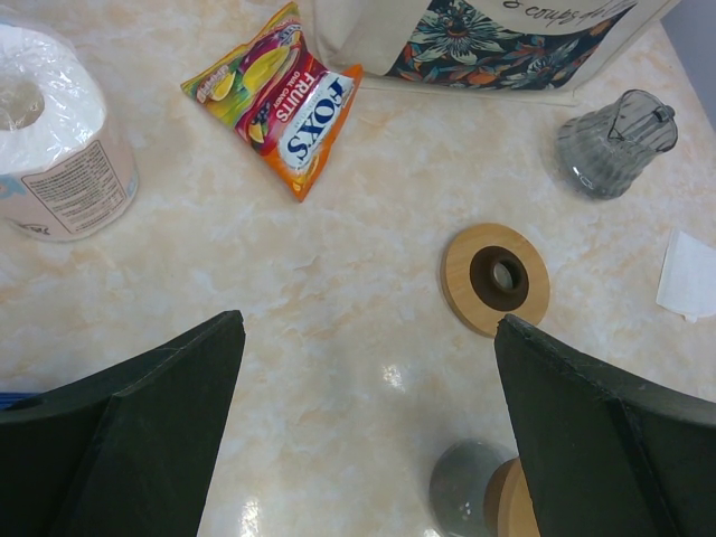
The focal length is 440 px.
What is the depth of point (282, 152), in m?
0.383
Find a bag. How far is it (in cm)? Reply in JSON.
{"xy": [523, 49], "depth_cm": 39.9}
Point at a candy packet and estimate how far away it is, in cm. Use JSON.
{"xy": [266, 90], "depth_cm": 38.1}
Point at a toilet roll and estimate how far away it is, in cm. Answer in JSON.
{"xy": [68, 173], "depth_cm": 27.2}
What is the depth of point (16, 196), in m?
0.269
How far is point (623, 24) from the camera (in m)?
0.447
